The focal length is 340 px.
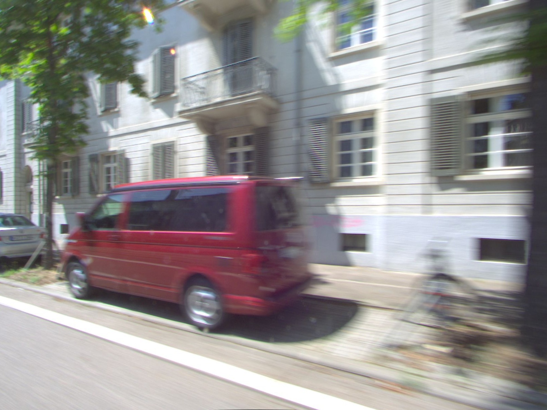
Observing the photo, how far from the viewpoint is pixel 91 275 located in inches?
220

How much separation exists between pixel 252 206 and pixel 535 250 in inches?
114

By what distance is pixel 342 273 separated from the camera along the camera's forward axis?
789 cm

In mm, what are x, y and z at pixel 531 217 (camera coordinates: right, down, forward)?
(2545, 124, 3467)

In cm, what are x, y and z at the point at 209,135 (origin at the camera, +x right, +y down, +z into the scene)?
(-209, -217, 1091)

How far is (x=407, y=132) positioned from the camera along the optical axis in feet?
26.0

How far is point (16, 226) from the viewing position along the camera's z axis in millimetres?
8875

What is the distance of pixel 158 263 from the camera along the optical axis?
15.3 feet

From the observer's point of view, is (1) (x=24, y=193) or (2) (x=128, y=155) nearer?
(2) (x=128, y=155)

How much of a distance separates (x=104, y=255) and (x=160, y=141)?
7.73 metres

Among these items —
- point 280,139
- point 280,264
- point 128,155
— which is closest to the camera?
point 280,264

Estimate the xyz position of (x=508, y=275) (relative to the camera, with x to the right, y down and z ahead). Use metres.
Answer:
(4.66, 1.35, 6.92)

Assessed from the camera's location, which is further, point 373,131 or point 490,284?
point 373,131

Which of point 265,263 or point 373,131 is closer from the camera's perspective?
point 265,263

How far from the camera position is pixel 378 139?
8532 millimetres

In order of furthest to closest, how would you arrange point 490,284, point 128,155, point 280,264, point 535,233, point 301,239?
point 128,155 → point 490,284 → point 301,239 → point 280,264 → point 535,233

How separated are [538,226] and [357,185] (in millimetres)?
5332

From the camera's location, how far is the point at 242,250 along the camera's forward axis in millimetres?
3982

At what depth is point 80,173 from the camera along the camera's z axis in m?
14.7

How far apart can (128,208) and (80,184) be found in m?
11.5

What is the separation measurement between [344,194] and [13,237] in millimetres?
8870

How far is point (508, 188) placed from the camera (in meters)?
7.04

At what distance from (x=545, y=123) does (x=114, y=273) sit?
5.72 meters
